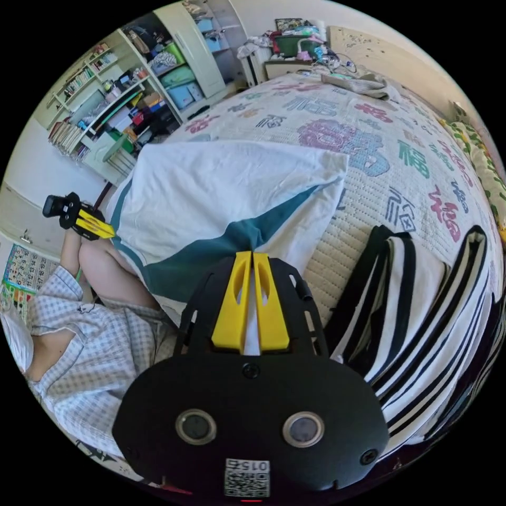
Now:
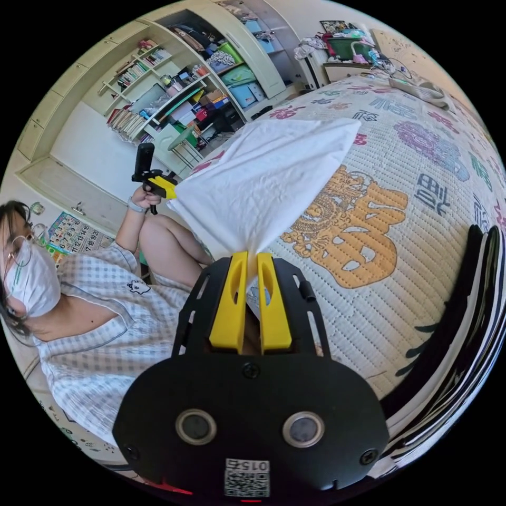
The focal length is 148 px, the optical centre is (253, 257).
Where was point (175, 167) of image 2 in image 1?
[111, 177]
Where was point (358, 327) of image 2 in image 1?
hidden
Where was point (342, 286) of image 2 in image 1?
hidden
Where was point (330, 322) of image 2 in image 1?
hidden
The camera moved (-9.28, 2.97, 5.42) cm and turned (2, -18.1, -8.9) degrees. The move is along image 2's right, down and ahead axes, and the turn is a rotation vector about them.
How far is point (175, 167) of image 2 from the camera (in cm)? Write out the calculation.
In image 1: (111, 177)
Lens distortion: too large to triangulate
Estimated depth ≈ 157.6 cm
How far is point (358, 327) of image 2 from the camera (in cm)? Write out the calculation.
In image 1: hidden, so can't triangulate
Estimated depth ≈ 12.1 cm
